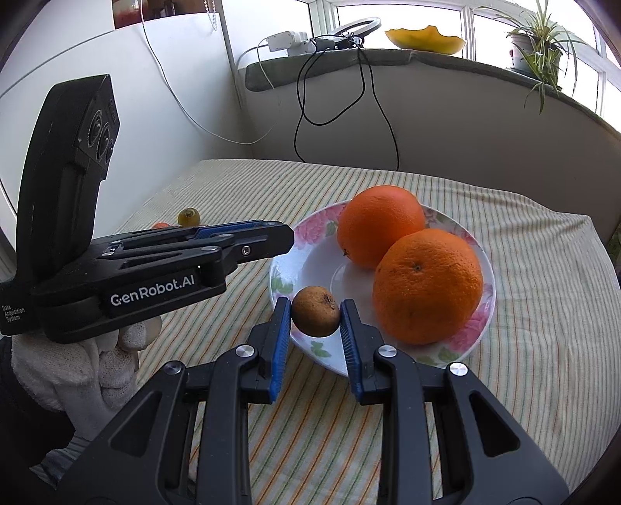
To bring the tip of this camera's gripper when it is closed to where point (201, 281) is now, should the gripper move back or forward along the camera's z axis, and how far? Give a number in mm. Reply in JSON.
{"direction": "back", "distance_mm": 45}

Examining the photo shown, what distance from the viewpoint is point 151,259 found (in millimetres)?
79

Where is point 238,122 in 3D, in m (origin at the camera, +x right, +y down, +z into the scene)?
(-0.212, -0.354, 0.597)

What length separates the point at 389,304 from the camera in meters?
0.128

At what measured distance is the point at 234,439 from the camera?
40mm

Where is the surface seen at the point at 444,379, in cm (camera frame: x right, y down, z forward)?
(4.5, 4.5, 6.2)

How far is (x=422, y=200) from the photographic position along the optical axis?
0.901 feet

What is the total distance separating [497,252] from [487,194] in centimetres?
11.2

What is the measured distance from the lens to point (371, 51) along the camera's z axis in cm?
36.3

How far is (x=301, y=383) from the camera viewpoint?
145mm

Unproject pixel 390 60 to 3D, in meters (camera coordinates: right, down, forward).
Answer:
(0.158, -0.375, 0.357)

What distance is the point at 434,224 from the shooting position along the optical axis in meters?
0.207

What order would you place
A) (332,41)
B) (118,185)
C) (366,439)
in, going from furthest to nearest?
(332,41) > (118,185) > (366,439)

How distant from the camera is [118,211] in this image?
1.176 feet

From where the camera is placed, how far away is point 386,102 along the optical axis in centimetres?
42.8

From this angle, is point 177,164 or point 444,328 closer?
point 444,328

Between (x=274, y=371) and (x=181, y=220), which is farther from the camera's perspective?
(x=181, y=220)

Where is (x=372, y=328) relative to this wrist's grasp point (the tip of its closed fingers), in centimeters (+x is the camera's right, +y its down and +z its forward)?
(2.3, -0.3, -3.8)

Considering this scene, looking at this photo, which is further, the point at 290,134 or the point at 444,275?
the point at 290,134

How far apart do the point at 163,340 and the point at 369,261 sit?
0.197 meters

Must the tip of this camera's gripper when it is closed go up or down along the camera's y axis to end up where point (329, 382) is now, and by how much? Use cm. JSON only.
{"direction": "down", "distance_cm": 5.7}

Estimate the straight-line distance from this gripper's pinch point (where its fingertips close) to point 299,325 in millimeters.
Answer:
17

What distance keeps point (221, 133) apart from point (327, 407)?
64.1 cm

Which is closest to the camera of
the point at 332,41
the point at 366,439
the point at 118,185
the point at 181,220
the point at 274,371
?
the point at 274,371

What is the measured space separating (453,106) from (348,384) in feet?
1.690

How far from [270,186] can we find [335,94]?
11.73 inches

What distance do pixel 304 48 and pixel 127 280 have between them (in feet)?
2.046
